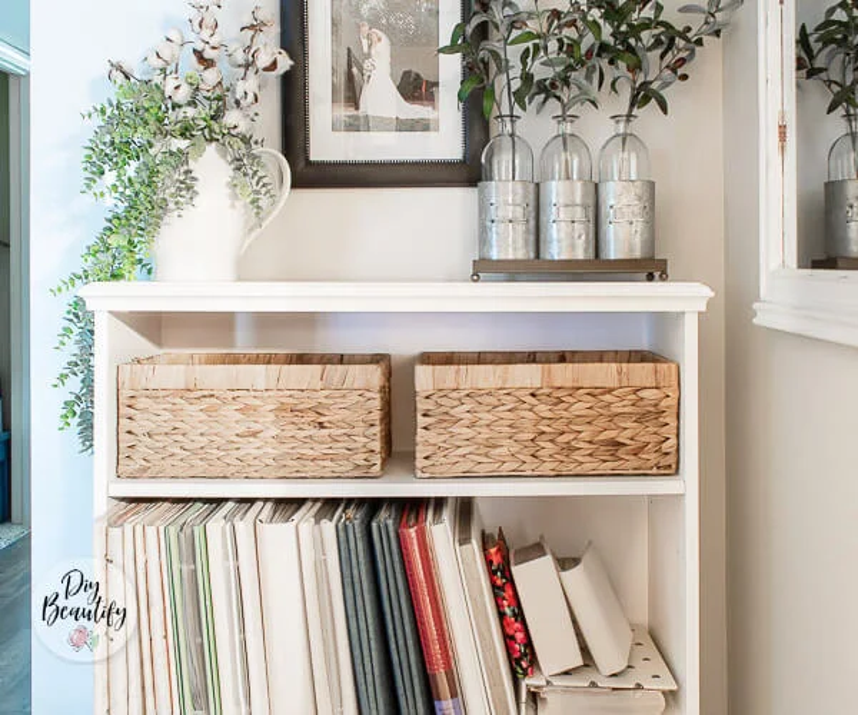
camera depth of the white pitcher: 197 cm.
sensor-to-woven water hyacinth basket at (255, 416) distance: 189 cm.
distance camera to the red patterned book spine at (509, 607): 192 cm.
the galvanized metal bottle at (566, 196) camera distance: 202 cm.
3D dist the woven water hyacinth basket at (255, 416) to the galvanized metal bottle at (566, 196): 52 cm.
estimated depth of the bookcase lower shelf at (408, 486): 188 cm.
